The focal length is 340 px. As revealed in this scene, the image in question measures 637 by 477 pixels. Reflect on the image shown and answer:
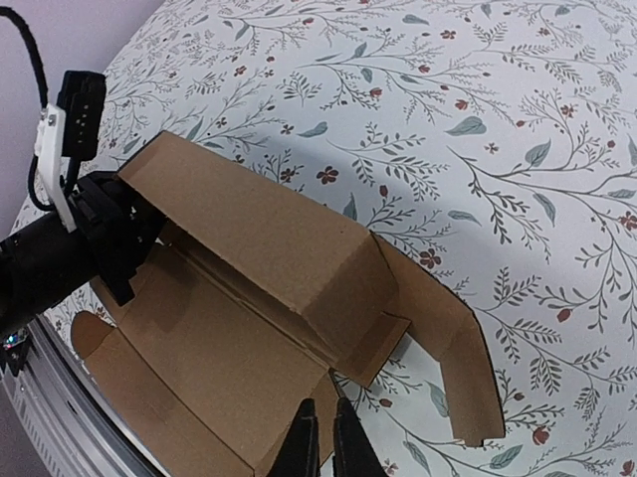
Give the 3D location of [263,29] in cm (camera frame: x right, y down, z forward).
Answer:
(-7.4, -27.0, 38.1)

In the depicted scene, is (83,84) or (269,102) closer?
(83,84)

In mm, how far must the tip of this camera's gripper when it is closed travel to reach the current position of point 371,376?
92

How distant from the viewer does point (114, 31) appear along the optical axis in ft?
1.771

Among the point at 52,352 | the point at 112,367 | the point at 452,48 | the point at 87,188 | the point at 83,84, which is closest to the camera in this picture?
the point at 83,84

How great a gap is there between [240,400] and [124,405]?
102mm

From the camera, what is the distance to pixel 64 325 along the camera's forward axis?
31.4 centimetres

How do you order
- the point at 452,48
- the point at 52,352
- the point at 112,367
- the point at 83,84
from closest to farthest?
the point at 83,84 < the point at 112,367 < the point at 452,48 < the point at 52,352

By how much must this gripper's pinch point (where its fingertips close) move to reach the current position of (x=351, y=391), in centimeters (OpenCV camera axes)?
(2.0, 4.9, 11.4)

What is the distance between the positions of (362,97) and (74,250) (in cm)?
26.0

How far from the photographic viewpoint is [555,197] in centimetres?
20.5

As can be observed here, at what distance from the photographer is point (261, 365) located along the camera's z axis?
214 mm

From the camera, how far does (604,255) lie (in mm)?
180

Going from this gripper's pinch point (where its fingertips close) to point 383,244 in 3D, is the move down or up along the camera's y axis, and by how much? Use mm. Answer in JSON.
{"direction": "up", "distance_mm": 49}

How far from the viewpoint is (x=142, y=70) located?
0.453m

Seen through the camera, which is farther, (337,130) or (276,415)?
(337,130)

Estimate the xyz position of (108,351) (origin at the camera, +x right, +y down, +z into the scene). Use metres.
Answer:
(-0.180, 0.098, 0.241)

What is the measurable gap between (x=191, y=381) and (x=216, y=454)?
0.056m

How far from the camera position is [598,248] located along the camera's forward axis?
183 mm

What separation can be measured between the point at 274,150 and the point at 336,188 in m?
0.075

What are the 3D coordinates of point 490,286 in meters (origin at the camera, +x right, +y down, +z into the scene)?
(0.112, 0.033, 0.202)

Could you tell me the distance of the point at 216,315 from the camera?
236mm

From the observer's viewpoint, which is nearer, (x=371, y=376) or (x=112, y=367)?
(x=371, y=376)

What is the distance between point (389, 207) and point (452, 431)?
162mm

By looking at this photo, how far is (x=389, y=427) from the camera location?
191 mm

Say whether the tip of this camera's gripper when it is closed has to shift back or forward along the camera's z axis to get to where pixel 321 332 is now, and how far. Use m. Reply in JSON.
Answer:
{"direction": "forward", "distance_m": 0.047}

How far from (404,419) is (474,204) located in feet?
0.507
